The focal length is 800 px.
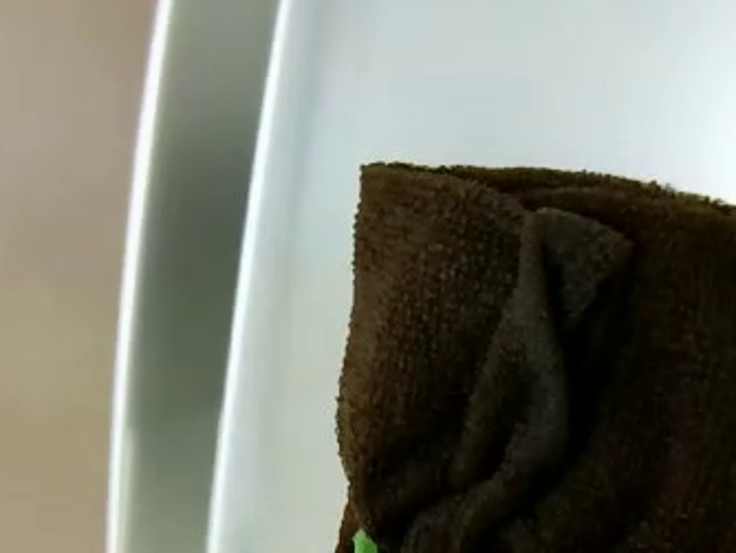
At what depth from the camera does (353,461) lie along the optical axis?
12.5cm

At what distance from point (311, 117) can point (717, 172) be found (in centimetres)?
9.5

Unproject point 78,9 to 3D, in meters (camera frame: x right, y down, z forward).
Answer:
(-0.101, -0.094, 0.260)

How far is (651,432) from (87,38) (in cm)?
22.4

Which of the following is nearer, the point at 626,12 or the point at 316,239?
the point at 626,12

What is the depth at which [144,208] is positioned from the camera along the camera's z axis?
0.617ft

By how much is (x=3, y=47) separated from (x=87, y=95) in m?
0.082

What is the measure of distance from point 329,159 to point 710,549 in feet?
0.381

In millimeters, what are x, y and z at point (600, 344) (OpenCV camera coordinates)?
(35, 10, 117)

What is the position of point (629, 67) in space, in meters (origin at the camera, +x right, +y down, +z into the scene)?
(0.046, -0.038, 0.137)

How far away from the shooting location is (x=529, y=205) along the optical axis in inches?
4.79

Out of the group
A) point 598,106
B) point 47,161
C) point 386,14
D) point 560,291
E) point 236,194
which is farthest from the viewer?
point 47,161

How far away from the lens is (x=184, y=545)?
0.695 feet

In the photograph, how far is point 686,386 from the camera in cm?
11.3

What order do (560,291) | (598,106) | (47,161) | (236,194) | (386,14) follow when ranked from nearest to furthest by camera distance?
(560,291) → (598,106) → (386,14) → (236,194) → (47,161)

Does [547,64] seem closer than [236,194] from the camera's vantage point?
Yes

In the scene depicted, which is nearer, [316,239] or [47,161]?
[316,239]

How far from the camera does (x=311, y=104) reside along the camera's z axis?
7.31 inches

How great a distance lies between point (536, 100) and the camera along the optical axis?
0.149 m

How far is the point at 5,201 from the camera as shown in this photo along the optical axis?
0.979 ft

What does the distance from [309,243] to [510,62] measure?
0.064 metres

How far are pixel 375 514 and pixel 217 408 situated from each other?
94 mm

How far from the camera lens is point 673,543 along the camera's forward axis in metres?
0.113
